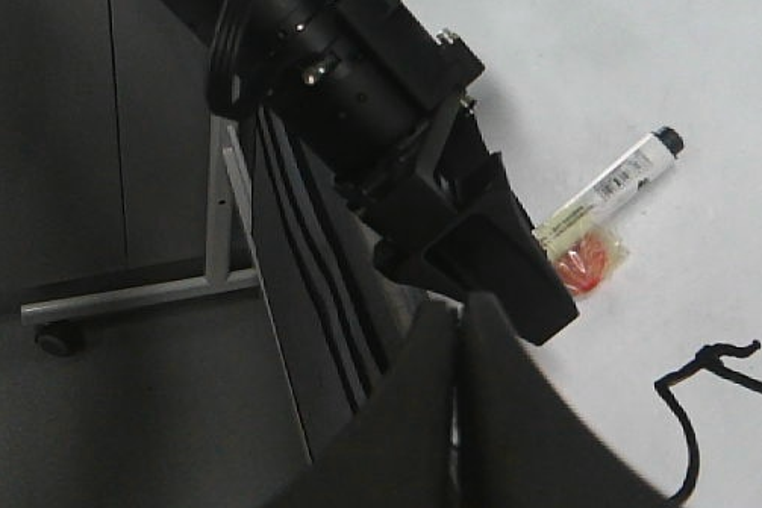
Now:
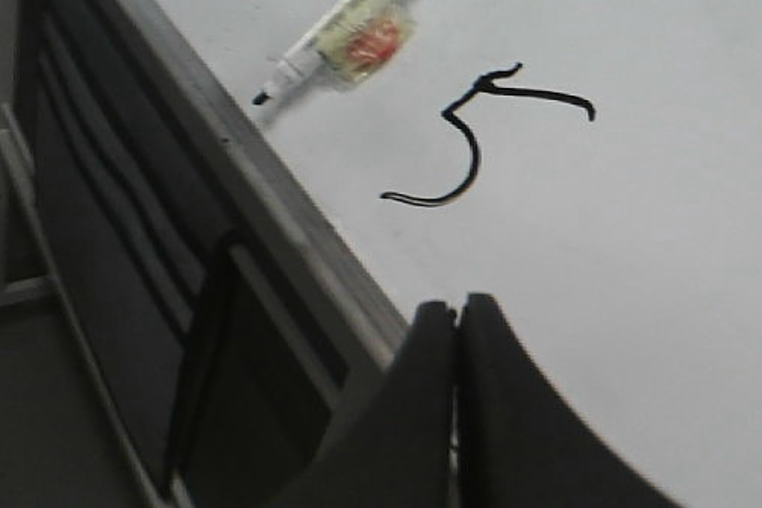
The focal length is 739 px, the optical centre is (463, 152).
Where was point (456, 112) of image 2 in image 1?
[673, 389]
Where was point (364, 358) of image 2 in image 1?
out of view
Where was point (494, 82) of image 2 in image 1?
[723, 360]
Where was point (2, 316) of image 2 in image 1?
[225, 300]
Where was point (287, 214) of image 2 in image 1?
hidden
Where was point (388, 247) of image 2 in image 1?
out of view
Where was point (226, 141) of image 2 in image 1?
hidden
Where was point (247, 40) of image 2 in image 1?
hidden
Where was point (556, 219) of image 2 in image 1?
out of view
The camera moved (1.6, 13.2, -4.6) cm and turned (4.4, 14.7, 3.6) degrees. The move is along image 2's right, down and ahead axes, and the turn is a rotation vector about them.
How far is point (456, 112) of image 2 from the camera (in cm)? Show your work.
Match in image 1: (673, 389)
Lens distortion: small
Without the rotation = (673, 389) rotated by (-4.4, -14.7, -3.6) degrees = (497, 435)
Shift in y = 435 - 112 = 323 px
Pixels from centre = 435 - 152 = 283 px
Depth = (focal length * move down - pixels from centre * move ahead) / shift = (739 * 13.2 - 283 * (-4.6)) / 323 = (9754.8 - (-1301.8)) / 323 = 11056.6 / 323 = 34.2 cm
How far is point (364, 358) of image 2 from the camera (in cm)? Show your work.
Match in image 1: out of view, so can't triangulate
Depth: about 29.4 cm
